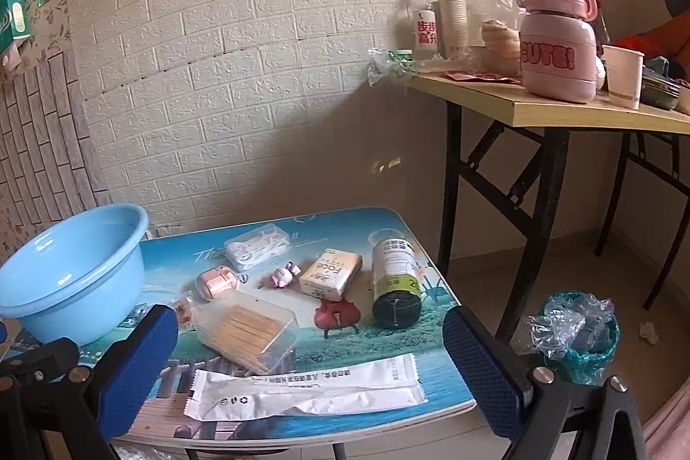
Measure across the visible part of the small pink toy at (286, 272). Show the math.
True size: about 3.7 cm
Edges: (272, 287), (295, 264)
Size in the image = sqrt((295 - 272)^2 + (287 - 264)^2) = 33 px
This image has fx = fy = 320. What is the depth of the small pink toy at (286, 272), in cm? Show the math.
Depth = focal length * true size / size in the image = 320 * 3.7 / 33 = 35.9 cm
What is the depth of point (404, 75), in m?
0.53
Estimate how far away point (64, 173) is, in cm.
87.1
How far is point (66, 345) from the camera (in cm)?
12.3
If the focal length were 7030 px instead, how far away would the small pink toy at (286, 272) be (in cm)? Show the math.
Depth = focal length * true size / size in the image = 7030 * 3.7 / 33 = 788.2 cm
